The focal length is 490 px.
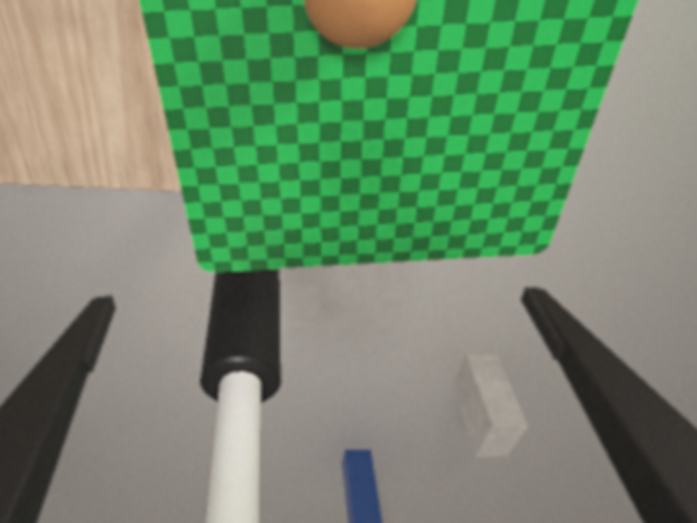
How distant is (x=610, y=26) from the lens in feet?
1.146

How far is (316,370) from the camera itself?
2.020 metres

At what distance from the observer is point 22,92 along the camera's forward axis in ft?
1.059

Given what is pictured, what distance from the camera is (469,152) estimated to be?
15.81 inches

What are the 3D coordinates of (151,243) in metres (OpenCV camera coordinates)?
(-0.626, -0.058, 1.498)

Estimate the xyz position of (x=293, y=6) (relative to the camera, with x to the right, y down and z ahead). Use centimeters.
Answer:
(-3.7, -16.6, 31.1)

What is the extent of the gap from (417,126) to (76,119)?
25.6 centimetres

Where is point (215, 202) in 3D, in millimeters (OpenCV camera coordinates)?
(-113, -50, 403)

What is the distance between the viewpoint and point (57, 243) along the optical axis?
4.769ft

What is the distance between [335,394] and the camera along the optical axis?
2.141m

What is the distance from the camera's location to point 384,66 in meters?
0.346

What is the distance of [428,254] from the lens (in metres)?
0.470

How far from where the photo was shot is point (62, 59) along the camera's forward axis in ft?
1.025
